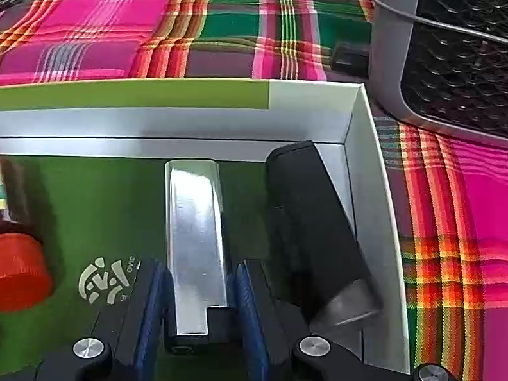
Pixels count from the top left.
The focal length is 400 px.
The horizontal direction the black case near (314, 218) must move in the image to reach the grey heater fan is right.
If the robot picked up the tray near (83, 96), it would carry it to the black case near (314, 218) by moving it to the right in the frame.
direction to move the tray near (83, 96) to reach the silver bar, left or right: right
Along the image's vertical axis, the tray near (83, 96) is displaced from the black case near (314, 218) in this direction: up.
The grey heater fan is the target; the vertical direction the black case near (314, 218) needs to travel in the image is up.
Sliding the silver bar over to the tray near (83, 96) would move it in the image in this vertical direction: up.
